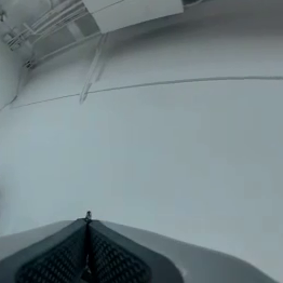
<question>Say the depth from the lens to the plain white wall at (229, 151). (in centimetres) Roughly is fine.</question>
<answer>About 73 cm.</answer>
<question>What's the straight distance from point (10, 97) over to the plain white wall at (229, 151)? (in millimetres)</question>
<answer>I'd say 2773 mm.</answer>
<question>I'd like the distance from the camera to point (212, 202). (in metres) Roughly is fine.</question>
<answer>Roughly 0.66 m.</answer>
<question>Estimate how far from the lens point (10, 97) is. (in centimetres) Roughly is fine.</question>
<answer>It's 193 cm away.</answer>
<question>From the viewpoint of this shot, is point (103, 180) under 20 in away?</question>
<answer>No.</answer>
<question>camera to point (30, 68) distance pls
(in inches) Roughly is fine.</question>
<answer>Its depth is about 86 in.</answer>
